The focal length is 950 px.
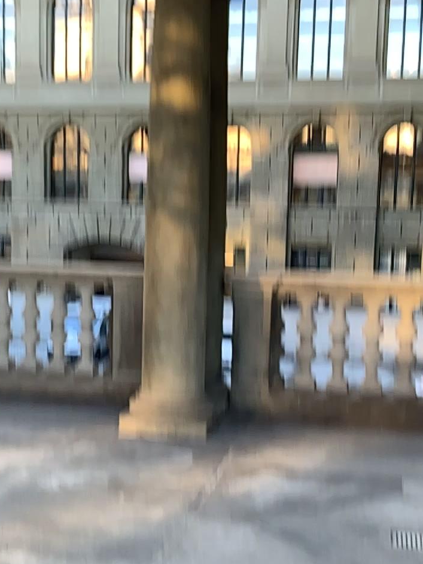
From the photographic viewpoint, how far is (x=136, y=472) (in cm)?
492

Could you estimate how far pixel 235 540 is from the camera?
153 inches

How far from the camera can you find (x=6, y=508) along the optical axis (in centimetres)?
409

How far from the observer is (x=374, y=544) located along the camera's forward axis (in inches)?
151

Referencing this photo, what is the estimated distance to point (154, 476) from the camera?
16.0 feet

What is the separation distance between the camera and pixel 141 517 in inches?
163
